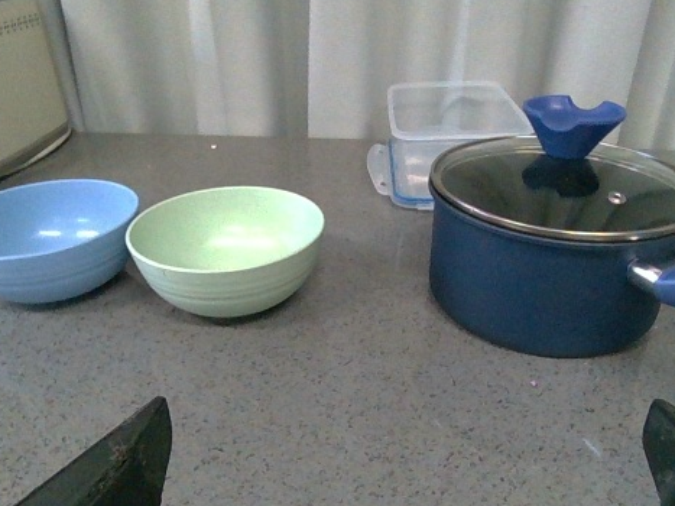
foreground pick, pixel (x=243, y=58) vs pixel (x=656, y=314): pixel (x=656, y=314)
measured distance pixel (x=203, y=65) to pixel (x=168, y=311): 17.3 in
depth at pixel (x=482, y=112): 28.3 in
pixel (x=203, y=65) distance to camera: 29.3 in
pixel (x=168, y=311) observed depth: 16.1 in
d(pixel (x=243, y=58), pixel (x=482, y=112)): 12.0 in
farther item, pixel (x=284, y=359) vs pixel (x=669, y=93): pixel (x=669, y=93)
